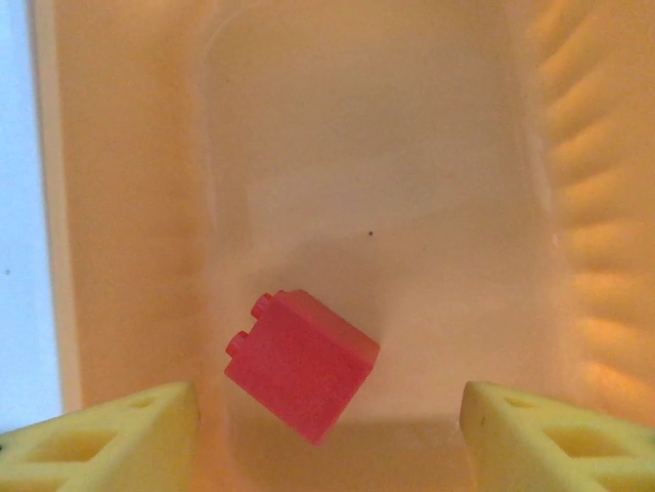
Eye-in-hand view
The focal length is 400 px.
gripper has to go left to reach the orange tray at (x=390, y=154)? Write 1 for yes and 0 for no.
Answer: 0
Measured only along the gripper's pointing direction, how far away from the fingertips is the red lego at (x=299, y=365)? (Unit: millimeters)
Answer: About 29 mm along the axis.
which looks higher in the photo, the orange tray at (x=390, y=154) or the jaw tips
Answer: The orange tray at (x=390, y=154) is higher in the photo.
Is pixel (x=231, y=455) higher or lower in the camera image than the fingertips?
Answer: Pixel (x=231, y=455) is lower in the camera image.
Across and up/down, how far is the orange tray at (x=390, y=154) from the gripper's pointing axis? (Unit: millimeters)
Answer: Go 24 mm to the right and 38 mm up.
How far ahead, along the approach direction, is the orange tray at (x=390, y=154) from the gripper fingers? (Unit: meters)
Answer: Close to 0.086 m.
